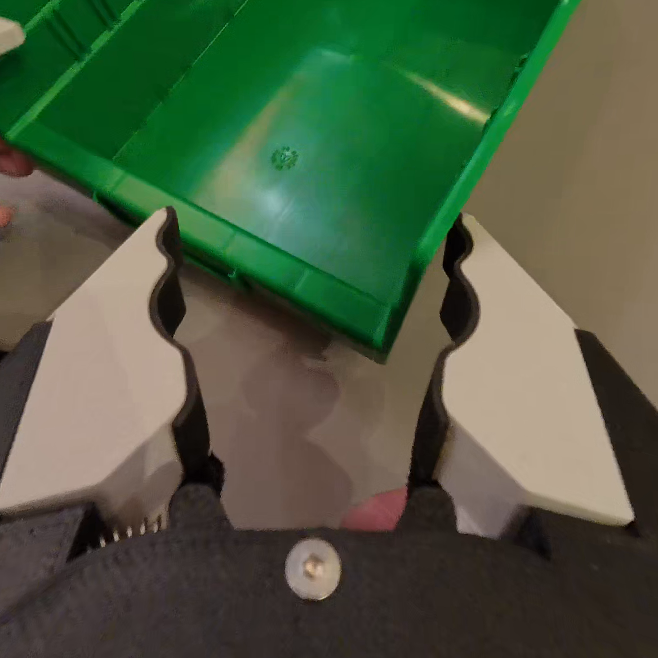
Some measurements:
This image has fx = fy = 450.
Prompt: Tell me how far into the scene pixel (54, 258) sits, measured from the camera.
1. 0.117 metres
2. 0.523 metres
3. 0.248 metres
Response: 3

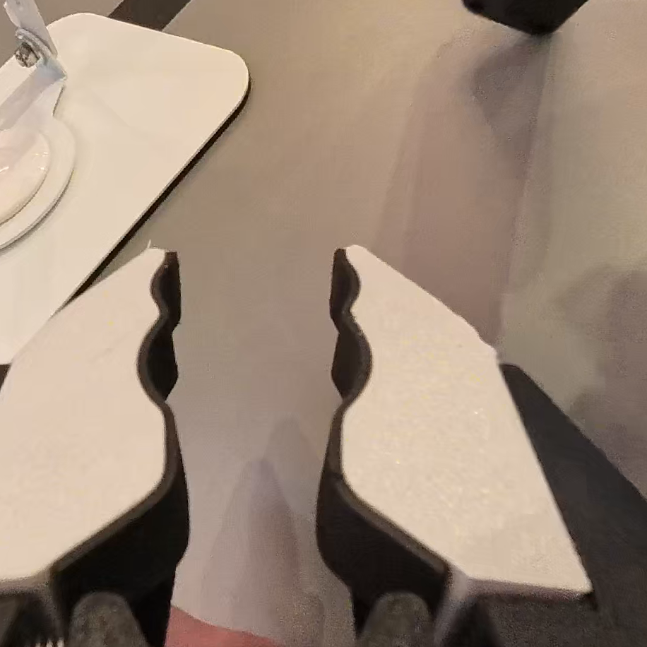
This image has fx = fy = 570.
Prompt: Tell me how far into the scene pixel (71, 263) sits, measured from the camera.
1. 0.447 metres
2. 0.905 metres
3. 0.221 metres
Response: 3

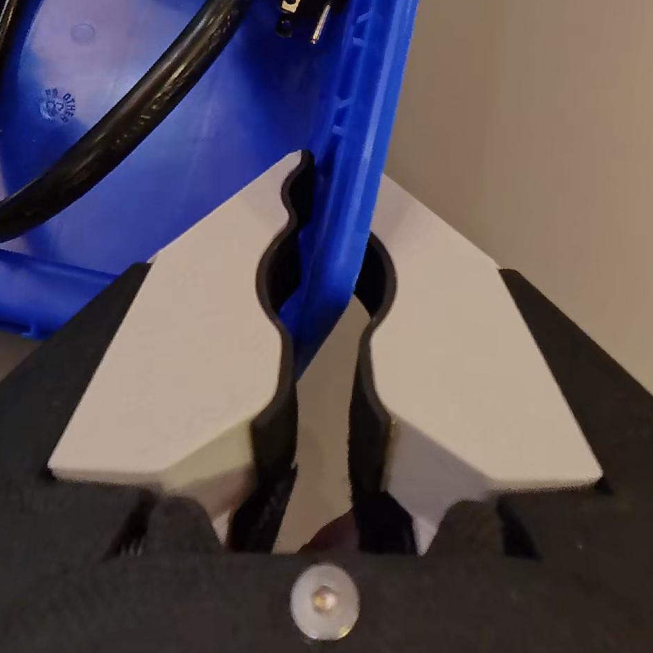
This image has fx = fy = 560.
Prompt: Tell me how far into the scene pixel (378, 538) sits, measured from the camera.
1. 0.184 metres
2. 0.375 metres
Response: 1

